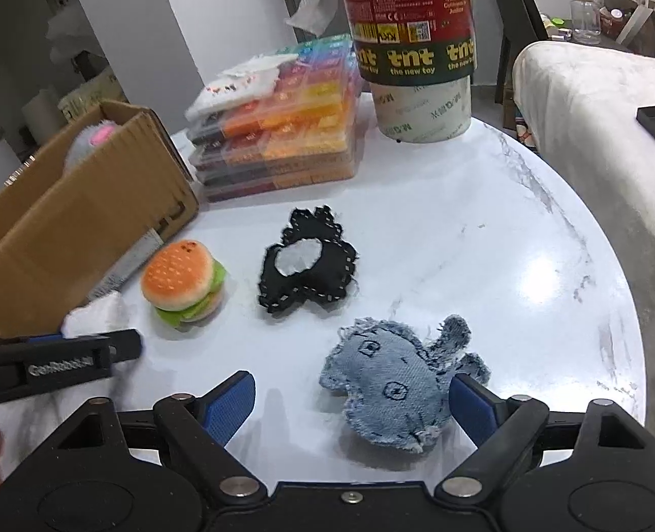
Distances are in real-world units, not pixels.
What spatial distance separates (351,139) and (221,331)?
0.161 m

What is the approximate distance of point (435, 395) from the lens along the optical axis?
148mm

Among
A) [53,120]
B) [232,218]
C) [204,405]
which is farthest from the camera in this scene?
[53,120]

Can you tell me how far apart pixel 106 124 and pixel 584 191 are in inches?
33.90

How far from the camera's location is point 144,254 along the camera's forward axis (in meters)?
0.263

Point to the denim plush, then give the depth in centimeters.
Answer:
(392, 383), 14.8 centimeters

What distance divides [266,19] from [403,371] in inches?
58.50

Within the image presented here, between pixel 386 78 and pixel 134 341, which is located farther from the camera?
pixel 386 78

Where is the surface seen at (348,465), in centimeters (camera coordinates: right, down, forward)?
(0.8, 8.7, 14.9)

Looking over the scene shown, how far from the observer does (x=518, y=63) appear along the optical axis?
1008 mm

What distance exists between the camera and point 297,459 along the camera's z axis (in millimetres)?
156

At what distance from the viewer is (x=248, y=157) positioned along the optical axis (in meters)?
0.269

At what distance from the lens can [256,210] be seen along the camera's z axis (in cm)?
28.2

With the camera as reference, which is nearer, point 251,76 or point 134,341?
point 134,341

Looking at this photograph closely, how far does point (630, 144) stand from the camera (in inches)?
22.56

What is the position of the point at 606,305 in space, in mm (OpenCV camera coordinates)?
(149, 19, 162)

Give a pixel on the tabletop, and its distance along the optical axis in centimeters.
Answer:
(519, 255), 19.7 centimeters

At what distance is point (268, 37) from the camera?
1.238 m

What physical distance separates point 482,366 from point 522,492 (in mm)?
111
